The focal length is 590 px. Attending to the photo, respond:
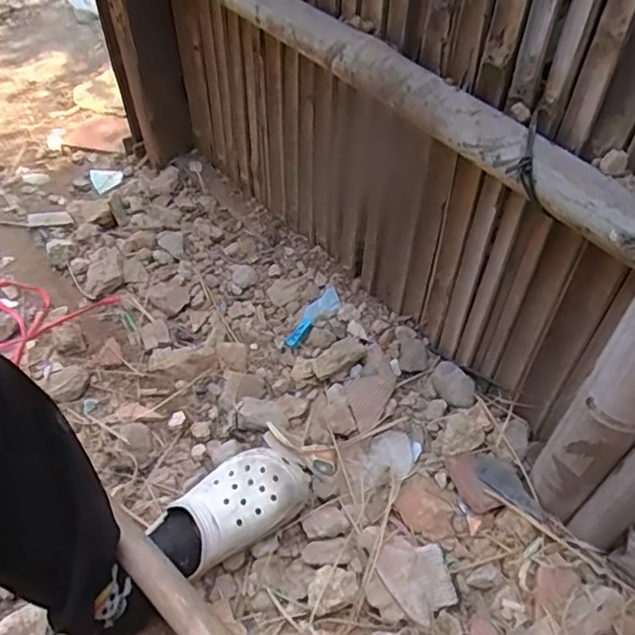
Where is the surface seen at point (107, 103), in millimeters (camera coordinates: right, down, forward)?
(-473, -481, 1318)

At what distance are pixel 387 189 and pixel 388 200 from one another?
0.015 meters

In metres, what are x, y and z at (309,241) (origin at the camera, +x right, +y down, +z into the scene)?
(-0.014, -0.132, 1.013)

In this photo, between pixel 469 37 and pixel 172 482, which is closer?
pixel 469 37

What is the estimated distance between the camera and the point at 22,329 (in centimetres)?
93.5

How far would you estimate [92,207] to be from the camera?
41.93 inches

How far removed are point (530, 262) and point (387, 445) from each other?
0.307 m

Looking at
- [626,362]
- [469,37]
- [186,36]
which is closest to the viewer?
[626,362]

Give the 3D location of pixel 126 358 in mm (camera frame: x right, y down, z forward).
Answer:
(-299, 64, 919)

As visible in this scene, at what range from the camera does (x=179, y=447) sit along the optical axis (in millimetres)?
836

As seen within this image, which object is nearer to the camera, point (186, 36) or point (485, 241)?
point (485, 241)

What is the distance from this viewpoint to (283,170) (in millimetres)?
1017

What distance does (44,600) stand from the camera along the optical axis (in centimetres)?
57.7

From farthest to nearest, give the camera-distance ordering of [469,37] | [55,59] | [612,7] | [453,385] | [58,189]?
[55,59] → [58,189] → [453,385] → [469,37] → [612,7]

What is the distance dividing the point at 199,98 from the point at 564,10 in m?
0.747

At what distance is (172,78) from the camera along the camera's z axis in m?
1.102

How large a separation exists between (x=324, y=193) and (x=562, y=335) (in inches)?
17.92

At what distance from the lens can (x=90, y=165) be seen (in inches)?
47.64

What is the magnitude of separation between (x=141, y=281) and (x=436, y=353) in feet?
1.662

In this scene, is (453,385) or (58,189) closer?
(453,385)

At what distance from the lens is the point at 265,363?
2.964 feet

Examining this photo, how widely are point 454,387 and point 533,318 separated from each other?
0.162m

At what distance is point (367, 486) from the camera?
0.789 meters
